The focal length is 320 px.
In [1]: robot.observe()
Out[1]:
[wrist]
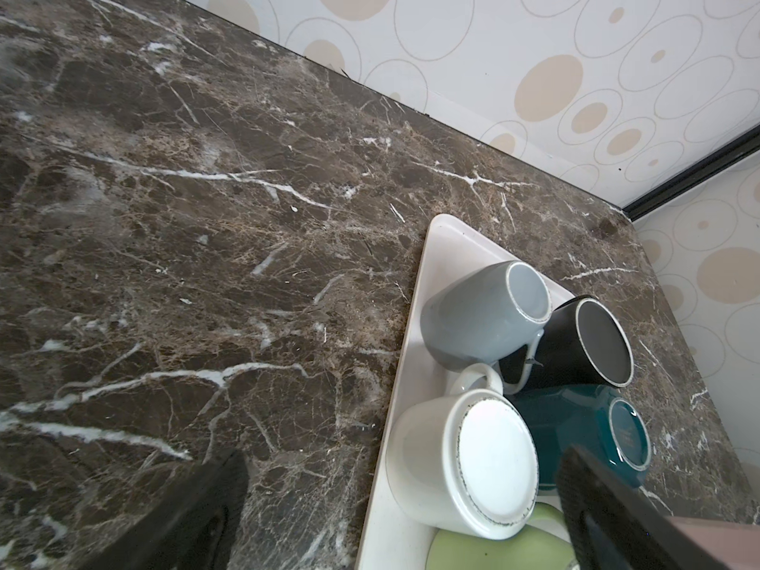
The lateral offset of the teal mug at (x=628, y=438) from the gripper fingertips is 17.0 centimeters right.
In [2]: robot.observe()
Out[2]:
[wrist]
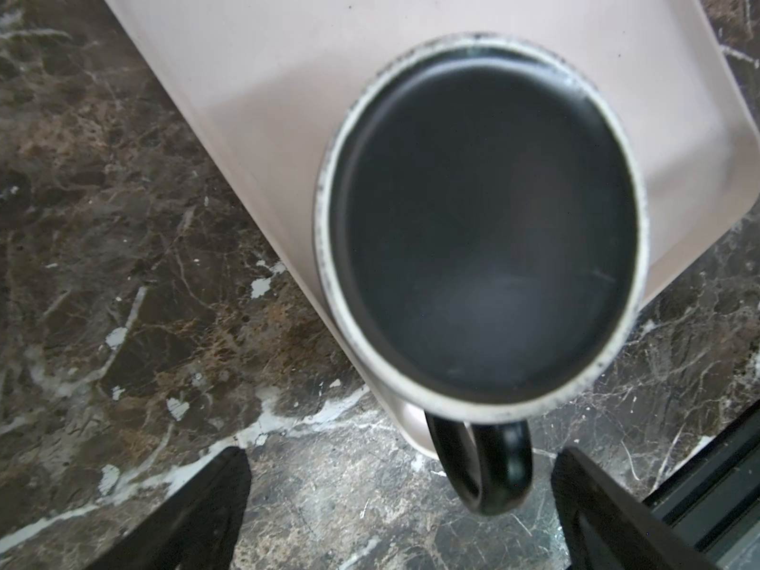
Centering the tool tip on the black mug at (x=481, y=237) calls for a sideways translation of 1.9 centimeters right.
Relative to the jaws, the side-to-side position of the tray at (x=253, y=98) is 6.7 centimeters left.
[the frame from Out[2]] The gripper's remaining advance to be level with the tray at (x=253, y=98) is 11.0 centimeters.
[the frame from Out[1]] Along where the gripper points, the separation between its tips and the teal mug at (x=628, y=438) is 9.9 centimeters.
